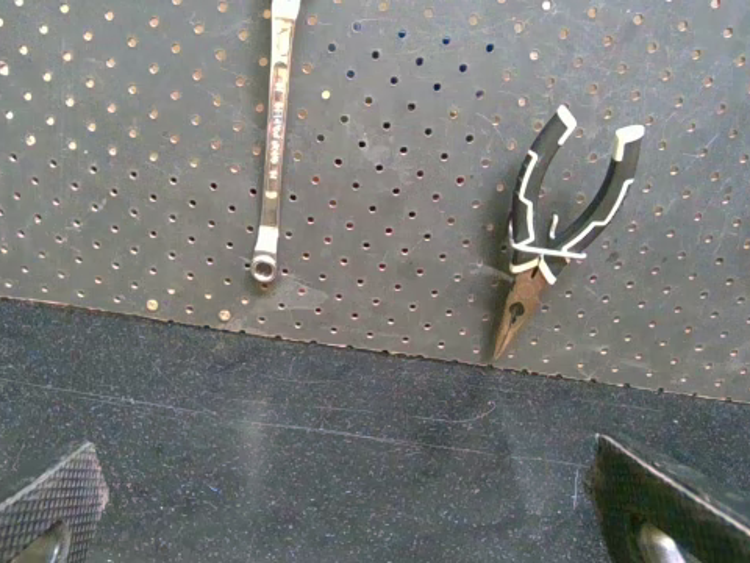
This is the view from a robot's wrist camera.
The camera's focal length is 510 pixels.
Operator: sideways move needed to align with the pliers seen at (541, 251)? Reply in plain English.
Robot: 10.9 cm to the right to line up with the pliers seen at (541, 251).
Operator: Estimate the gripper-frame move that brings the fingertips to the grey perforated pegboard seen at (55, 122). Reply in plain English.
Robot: Approximately 19.3 cm to the left, 2.3 cm up and 24.7 cm forward.
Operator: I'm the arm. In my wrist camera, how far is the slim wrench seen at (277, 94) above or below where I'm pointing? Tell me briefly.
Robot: 4.0 cm up relative to the gripper axis.
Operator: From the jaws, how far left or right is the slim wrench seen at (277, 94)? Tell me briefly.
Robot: Just about 4.9 cm to the left.
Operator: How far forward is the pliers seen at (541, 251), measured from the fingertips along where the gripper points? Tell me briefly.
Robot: About 21.5 cm, forward only.
